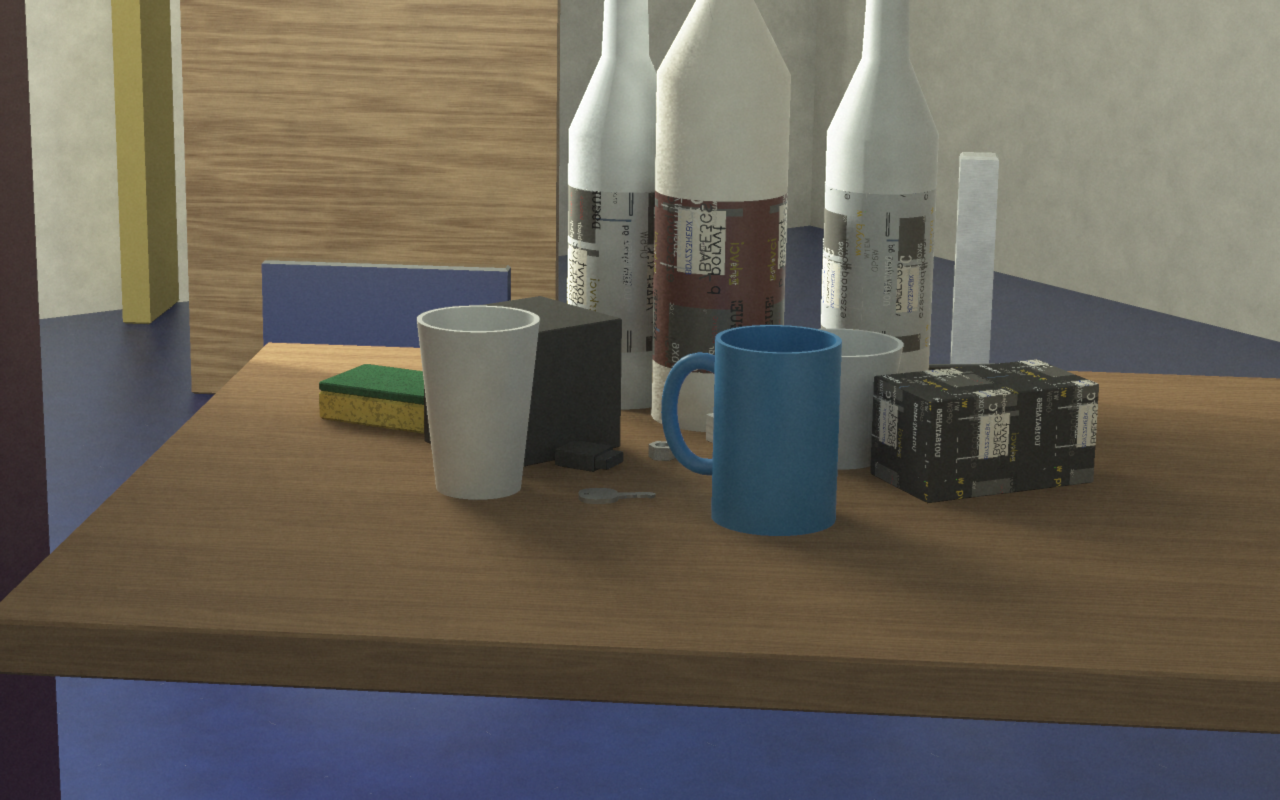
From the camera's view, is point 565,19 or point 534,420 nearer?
point 534,420

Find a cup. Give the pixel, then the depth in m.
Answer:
[478,396], 1.513 m

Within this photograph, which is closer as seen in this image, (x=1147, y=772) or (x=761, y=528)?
(x=761, y=528)

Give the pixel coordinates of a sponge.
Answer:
[375, 397]

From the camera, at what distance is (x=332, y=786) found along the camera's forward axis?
2698 millimetres

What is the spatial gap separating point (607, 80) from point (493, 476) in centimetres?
32.3

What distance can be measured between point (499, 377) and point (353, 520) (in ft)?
0.395

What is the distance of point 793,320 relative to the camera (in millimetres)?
4919

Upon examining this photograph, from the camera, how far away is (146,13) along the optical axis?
470.0 cm

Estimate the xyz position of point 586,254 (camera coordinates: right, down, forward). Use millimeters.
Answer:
(-36, -99, 1732)

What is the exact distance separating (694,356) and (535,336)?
0.323 ft

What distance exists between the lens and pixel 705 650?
1286 mm

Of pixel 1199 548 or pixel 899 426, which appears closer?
pixel 1199 548

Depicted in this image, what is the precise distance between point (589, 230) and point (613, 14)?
14.5 centimetres

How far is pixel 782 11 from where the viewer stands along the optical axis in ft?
18.759

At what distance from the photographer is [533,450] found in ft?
5.278

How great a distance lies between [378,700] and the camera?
2.941 metres

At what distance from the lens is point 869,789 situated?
2.711 metres

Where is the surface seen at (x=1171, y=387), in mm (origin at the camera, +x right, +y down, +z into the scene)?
(381, -9, 1832)
